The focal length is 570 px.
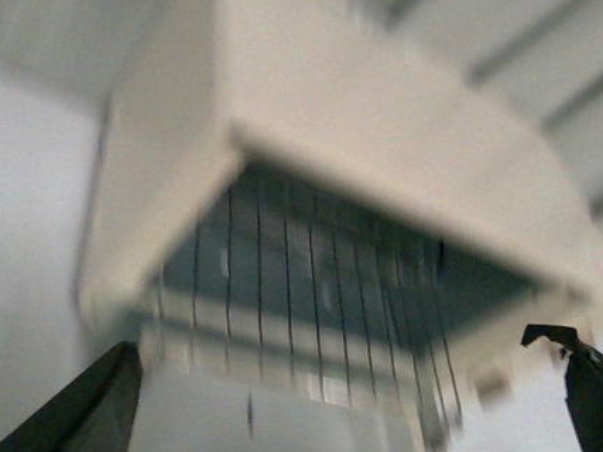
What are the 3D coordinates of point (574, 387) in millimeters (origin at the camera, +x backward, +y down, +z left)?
(-98, 28, -47)

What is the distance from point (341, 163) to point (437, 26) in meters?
0.245

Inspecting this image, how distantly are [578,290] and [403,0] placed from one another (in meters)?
0.249

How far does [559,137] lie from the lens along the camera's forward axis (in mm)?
539

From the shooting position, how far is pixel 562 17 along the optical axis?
45.1cm

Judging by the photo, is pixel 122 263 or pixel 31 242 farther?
pixel 31 242

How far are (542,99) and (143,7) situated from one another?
349 mm

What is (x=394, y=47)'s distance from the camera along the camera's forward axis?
0.433 metres

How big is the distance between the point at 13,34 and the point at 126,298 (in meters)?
0.229

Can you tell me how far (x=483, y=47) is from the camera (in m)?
0.466

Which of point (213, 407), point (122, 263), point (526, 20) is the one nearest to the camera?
point (122, 263)

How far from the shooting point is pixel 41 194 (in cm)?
40.0

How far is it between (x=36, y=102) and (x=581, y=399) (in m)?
0.458

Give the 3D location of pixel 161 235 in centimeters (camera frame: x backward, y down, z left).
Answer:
(-28.6, 0.5, 7.1)

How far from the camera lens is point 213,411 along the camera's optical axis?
1.214ft

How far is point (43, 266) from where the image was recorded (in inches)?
14.41

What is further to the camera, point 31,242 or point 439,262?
point 439,262

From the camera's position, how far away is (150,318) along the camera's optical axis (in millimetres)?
336

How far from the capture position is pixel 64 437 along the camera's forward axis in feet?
0.243

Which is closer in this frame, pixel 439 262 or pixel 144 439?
pixel 144 439

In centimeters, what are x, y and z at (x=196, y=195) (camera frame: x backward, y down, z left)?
(-26.7, -1.4, 5.0)

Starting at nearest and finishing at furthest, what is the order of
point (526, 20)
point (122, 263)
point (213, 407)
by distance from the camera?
1. point (122, 263)
2. point (213, 407)
3. point (526, 20)

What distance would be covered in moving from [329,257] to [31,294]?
8.91 inches
